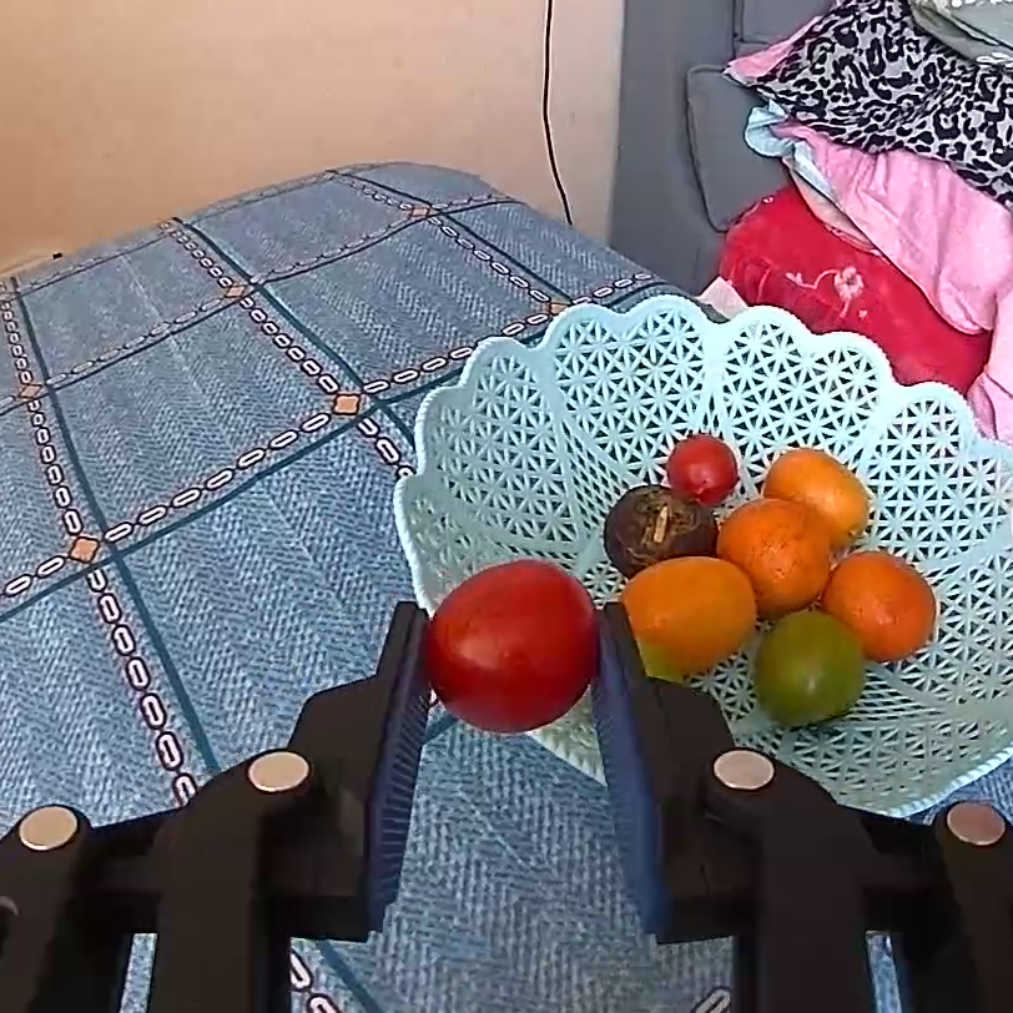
required jaw opening for the red tomato at (509, 651): 0.026 metres.
distance camera to the red tomato at (509, 651): 0.108 metres.
the blue patterned cloth z distance from camera: 0.271 metres.
the pale blue lattice fruit basket distance to camera: 0.287 metres.
the green fruit at (807, 656) distance from viewpoint: 0.203 metres.
